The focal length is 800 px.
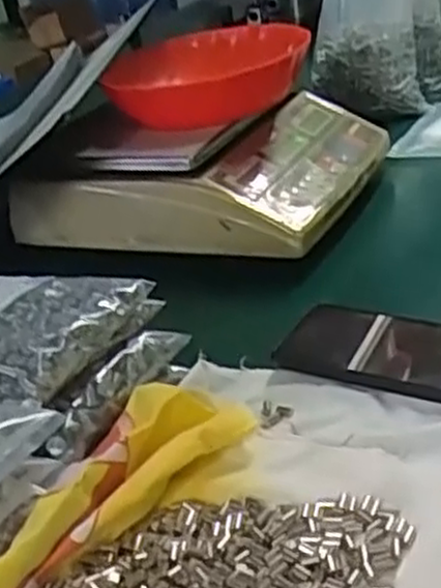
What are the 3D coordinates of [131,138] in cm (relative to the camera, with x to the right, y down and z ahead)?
(-8.7, -15.3, 80.7)

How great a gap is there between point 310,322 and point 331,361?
0.153 feet

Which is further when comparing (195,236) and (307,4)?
(307,4)

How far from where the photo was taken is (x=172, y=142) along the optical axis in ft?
2.617

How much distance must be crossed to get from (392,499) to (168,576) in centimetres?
12.9

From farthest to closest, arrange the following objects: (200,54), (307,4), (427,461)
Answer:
(307,4)
(200,54)
(427,461)

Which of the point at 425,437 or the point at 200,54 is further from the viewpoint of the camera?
the point at 200,54

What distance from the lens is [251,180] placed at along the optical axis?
736 millimetres

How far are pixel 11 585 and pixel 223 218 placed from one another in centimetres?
39.3

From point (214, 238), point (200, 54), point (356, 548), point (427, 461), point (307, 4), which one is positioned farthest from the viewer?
point (307, 4)

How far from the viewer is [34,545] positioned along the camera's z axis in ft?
1.335

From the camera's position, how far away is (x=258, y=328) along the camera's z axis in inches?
29.44

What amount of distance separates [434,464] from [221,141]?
39.2 cm

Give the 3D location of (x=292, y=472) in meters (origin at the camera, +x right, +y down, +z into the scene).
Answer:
(0.043, 0.106, 0.468)

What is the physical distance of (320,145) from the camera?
814mm

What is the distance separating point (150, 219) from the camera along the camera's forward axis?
2.447 ft

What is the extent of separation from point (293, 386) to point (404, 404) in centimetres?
7.8

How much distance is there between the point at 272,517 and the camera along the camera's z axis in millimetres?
437

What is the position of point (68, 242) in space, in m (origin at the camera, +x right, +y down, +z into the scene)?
(-0.152, -0.051, 0.816)

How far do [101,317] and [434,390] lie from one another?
0.216 m

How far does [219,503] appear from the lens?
46.3 cm

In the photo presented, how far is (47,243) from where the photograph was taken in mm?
827

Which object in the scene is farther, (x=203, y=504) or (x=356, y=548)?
(x=203, y=504)
